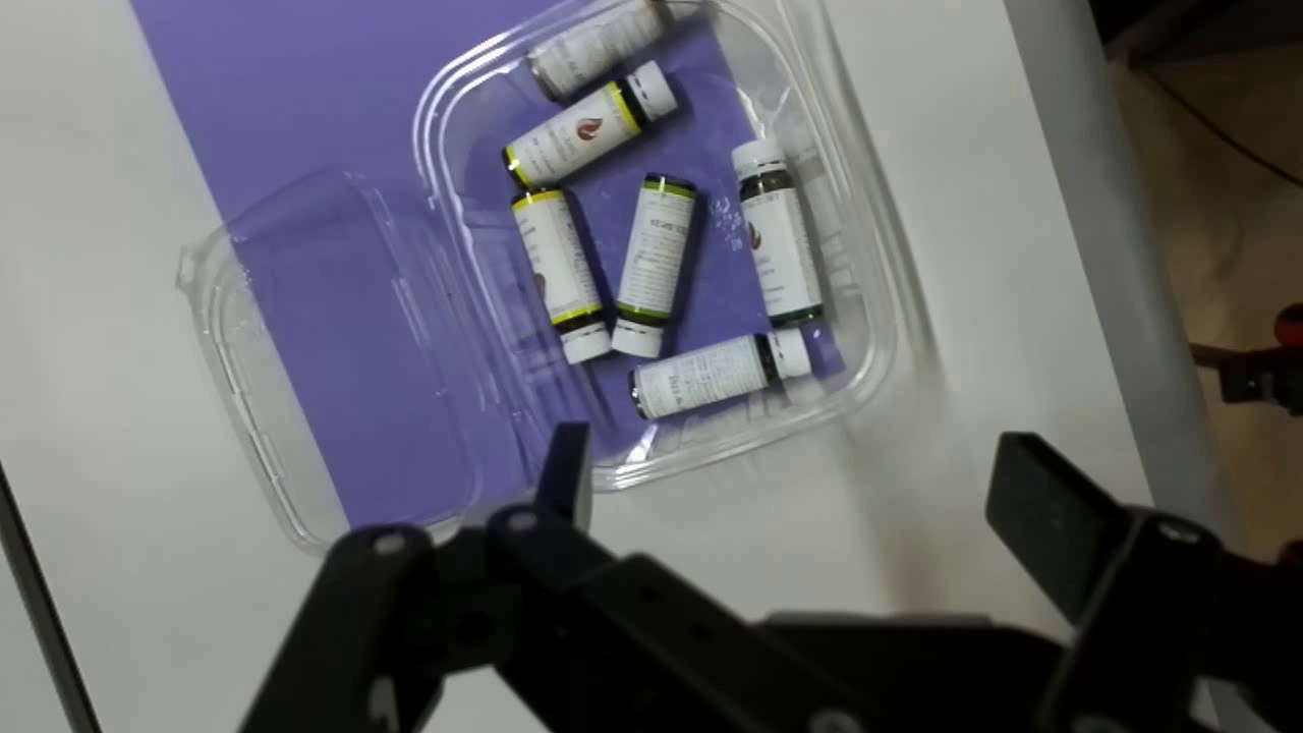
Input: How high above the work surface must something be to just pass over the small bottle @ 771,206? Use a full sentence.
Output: The top of the small bottle @ 771,206 is 0.026 m above the work surface.
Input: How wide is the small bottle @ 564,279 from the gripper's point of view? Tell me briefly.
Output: Width-wise, the small bottle @ 564,279 comes in at 0.025 m.
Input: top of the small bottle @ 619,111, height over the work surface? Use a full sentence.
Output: The top of the small bottle @ 619,111 is 0.026 m above the work surface.
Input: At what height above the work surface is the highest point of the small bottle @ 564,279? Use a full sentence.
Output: Measured up from the work surface, the highest point of the small bottle @ 564,279 is at 0.025 m.
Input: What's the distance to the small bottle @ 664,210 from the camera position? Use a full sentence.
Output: Measured from the camera, the small bottle @ 664,210 is 0.318 m away.
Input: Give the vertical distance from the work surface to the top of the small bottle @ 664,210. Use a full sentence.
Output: Measured up from the work surface, the highest point of the small bottle @ 664,210 is at 0.027 m.
